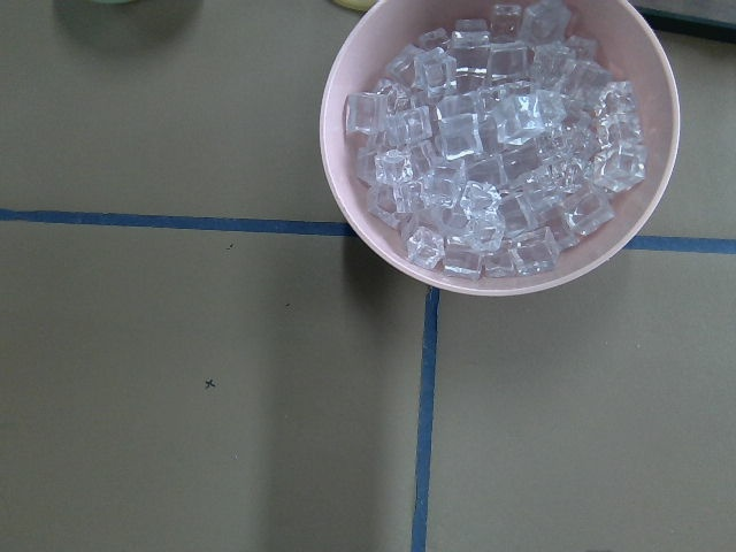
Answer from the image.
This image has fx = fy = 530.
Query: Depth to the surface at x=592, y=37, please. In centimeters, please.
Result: 33.7
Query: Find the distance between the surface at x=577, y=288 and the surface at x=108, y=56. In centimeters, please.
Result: 42.1
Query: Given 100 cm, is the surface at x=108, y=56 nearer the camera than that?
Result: Yes.
